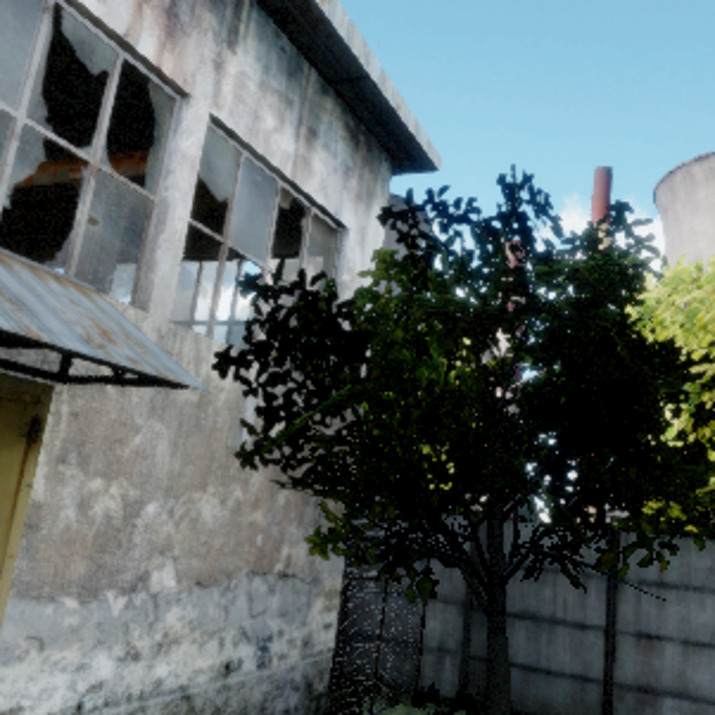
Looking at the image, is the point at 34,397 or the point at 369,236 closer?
the point at 34,397

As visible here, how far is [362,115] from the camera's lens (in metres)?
12.6

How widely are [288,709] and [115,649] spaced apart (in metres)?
3.93

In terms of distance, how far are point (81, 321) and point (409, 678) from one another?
12.6 m

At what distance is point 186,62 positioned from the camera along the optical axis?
8.82 m

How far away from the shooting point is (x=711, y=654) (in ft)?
44.8

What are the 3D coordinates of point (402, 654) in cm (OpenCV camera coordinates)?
(103, 624, 1634)

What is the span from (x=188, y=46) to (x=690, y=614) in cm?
1277

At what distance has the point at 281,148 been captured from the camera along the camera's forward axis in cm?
1062

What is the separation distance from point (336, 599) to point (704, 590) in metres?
6.99

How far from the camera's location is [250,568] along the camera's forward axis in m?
10.2

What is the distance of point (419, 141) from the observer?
1316cm

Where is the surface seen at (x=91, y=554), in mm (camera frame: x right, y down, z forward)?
(-2576, 1917, 7822)

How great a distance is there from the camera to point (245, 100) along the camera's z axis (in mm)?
9857

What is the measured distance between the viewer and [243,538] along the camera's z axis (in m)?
10.1

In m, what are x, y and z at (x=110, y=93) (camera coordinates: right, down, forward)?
(-2.53, -2.77, 8.04)

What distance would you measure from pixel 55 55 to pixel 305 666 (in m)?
10.2

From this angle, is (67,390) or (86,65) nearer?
(67,390)

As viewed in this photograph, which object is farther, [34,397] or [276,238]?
[276,238]

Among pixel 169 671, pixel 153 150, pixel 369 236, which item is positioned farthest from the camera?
pixel 369 236

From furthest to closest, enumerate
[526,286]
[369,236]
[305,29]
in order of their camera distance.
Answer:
[369,236] → [305,29] → [526,286]

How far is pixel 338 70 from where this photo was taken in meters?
11.4

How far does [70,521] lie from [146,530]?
1.07 meters
